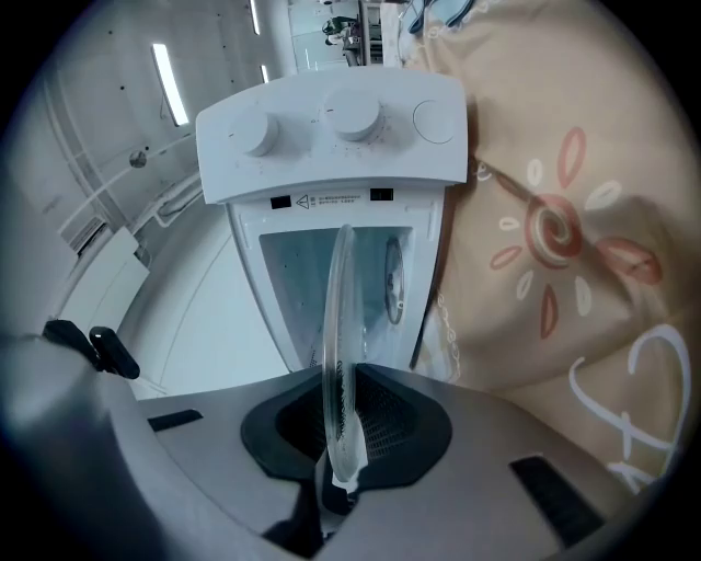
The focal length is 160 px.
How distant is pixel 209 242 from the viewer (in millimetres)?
1403

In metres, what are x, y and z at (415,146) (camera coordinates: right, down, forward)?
(0.049, -0.104, 0.101)

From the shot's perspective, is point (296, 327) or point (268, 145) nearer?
point (268, 145)

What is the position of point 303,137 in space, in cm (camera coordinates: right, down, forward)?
(-3.6, -11.0, 10.0)

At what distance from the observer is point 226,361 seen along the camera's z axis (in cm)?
70.9

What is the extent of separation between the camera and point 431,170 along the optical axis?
4.33 inches

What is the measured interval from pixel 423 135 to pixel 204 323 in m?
1.309

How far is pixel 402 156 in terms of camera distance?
0.106 metres

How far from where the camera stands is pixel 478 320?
4.86 inches

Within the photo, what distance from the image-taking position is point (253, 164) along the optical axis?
109 millimetres

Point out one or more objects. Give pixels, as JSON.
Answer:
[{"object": "beige flower-print cloth", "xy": [548, 229]}, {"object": "plate", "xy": [336, 319]}]

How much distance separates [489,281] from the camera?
4.33 inches

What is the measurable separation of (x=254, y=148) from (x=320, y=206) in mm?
80

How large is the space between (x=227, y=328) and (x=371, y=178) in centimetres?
109.0

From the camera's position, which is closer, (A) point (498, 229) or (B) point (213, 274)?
(A) point (498, 229)

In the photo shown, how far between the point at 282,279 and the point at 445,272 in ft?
0.716

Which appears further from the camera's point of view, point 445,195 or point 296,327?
point 296,327

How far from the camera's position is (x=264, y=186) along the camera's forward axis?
4.70 inches
